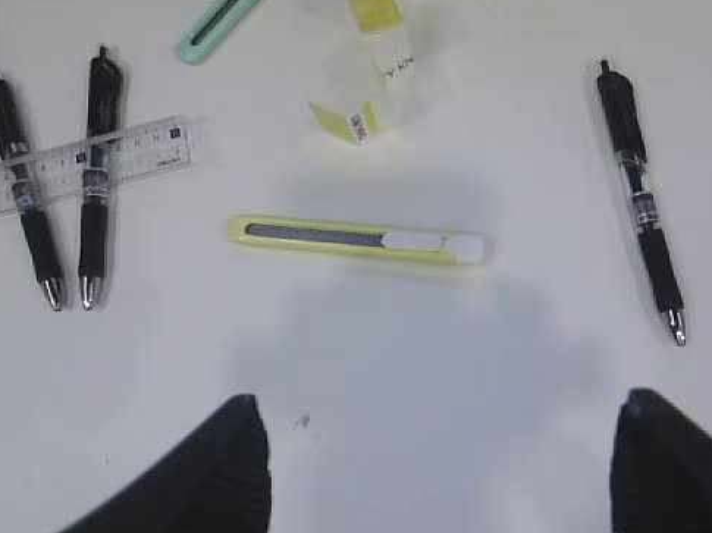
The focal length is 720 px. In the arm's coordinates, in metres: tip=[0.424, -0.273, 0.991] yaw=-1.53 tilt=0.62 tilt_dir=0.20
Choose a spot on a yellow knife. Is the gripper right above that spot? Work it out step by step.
Yellow knife: pixel (358, 243)
Going straight down, the gripper lands at: (477, 404)
Gap right in the picture ≈ -0.056 m
Gap up in the picture ≈ 0.076 m
Picture right, in the arm's axes = (cos(yaw), sin(yaw)) = (cos(-1.53), sin(-1.53)) = (0.041, -0.999)
Picture up, in the arm's axes = (-sin(yaw), cos(yaw)) = (0.999, 0.041)
Move = gap right * picture right + gap up * picture up = -0.056 * (0.041, -0.999) + 0.076 * (0.999, 0.041) = (0.074, 0.059) m
New position = tip + move = (0.424, -0.273) + (0.074, 0.059) = (0.498, -0.214) m
Length of the move = sqrt(0.074^2 + 0.059^2) = 0.095 m
Lined up (within 0.02 m)? 0.095 >= 0.02, so no
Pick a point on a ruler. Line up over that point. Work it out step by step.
Ruler: pixel (78, 165)
Going straight down, the gripper lands at: (477, 404)
Gap right in the picture ≈ -0.202 m
Gap up in the picture ≈ 0.122 m
Picture right, in the arm's axes = (cos(yaw), sin(yaw)) = (cos(-1.53), sin(-1.53)) = (0.041, -0.999)
Picture up, in the arm's axes = (-sin(yaw), cos(yaw)) = (0.999, 0.041)
Move = gap right * picture right + gap up * picture up = -0.202 * (0.041, -0.999) + 0.122 * (0.999, 0.041) = (0.114, 0.207) m
New position = tip + move = (0.424, -0.273) + (0.114, 0.207) = (0.538, -0.066) m
Length of the move = sqrt(0.114^2 + 0.207^2) = 0.236 m
Already lined up (within 0.02 m)? 0.236 >= 0.02, so no
